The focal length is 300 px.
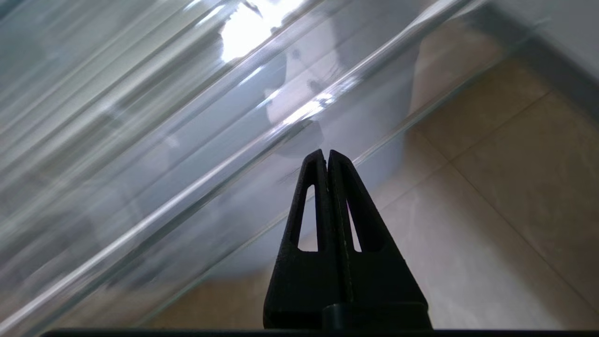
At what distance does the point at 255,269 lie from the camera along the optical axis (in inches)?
35.29

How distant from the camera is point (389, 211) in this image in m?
0.945

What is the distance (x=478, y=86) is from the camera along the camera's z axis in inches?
38.25
